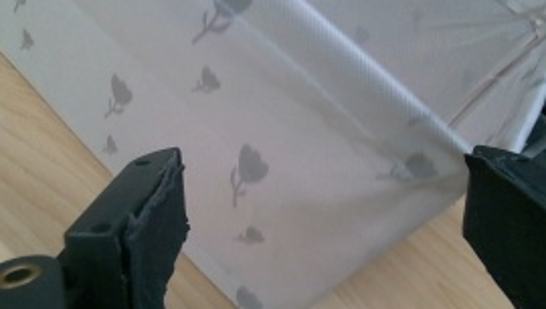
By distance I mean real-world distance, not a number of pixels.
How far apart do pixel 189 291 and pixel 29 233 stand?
0.334ft

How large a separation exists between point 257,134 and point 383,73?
2.63 inches

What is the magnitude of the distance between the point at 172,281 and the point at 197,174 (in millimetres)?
85

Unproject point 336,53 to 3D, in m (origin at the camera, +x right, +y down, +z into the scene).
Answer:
(0.023, -0.036, 0.155)

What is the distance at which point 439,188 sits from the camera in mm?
156

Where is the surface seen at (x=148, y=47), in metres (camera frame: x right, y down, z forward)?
(-0.060, -0.052, 0.215)

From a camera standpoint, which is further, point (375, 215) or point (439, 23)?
point (439, 23)

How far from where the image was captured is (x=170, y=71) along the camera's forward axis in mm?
213

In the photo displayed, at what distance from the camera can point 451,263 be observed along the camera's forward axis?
37.3 cm

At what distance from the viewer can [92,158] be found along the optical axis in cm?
31.2

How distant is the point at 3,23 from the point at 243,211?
22.3cm

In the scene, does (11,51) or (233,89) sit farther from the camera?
(11,51)

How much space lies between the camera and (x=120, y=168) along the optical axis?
292 millimetres

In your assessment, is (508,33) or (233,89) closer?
(233,89)

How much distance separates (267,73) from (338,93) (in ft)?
0.10

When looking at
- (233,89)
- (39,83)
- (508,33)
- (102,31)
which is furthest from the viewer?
(508,33)

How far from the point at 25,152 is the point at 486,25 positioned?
37.6 cm

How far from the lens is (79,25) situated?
245mm

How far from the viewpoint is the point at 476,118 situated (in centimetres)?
37.5

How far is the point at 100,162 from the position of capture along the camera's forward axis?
31.2 centimetres

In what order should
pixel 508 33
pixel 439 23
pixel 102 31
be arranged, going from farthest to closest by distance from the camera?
pixel 439 23, pixel 508 33, pixel 102 31

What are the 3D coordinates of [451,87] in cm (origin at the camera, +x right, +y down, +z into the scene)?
(17.2, -6.4, 41.4)

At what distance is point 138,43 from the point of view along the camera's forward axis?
0.719 ft
